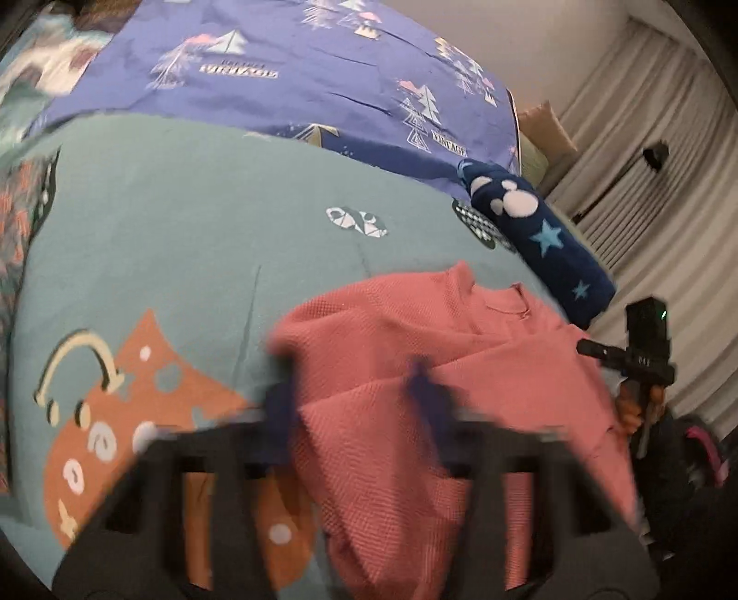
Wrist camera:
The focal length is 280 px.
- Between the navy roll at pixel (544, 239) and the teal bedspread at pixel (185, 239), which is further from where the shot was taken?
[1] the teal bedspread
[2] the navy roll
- [2]
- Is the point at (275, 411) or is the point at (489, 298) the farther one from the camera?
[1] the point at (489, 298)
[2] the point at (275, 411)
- [1]
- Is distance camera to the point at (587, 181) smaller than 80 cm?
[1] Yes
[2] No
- [2]
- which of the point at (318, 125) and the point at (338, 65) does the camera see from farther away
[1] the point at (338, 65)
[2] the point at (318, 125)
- [1]
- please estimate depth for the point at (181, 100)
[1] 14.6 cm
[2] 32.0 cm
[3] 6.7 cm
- [2]
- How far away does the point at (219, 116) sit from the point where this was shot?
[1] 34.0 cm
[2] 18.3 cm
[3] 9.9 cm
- [1]
